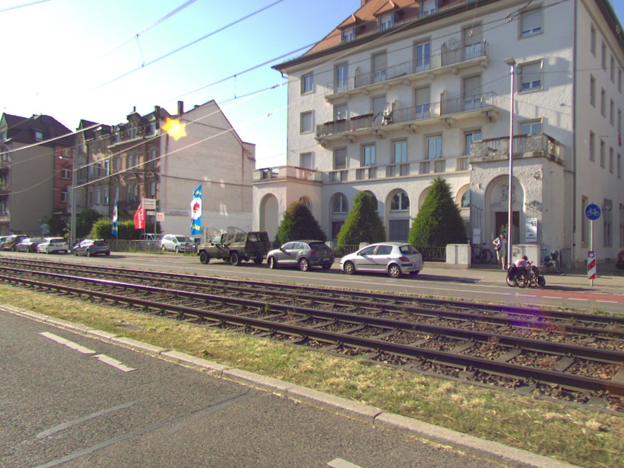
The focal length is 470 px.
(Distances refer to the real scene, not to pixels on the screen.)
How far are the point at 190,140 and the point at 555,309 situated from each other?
2119 inches

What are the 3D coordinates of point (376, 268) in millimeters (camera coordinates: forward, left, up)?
(21392, -2950, -1543)

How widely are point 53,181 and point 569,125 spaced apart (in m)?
73.3

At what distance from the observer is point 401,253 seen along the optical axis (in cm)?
2072

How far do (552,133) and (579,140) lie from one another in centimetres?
200

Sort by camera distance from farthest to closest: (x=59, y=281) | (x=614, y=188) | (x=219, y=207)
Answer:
1. (x=219, y=207)
2. (x=614, y=188)
3. (x=59, y=281)

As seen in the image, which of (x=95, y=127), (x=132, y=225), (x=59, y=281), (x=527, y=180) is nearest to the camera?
(x=59, y=281)

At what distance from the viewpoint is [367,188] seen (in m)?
35.0

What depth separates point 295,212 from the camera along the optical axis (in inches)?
1313

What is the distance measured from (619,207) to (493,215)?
60.2ft

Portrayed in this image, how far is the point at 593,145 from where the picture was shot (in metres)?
29.6

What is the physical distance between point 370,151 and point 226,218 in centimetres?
3097

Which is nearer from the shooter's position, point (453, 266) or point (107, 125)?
point (453, 266)

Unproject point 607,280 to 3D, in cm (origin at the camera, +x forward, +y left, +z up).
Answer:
(1878, -1221, -186)

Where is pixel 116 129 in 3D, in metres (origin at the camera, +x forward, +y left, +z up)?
(62.57, 24.98, 13.03)

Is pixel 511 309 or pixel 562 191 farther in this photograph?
pixel 562 191

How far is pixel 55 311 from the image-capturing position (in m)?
9.29

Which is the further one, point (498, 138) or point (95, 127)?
point (95, 127)

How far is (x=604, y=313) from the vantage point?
30.0ft

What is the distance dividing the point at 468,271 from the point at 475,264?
50.9 inches

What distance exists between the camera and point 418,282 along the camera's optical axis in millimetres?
19197

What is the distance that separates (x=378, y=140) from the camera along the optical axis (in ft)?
113

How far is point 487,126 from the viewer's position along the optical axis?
28.8 meters
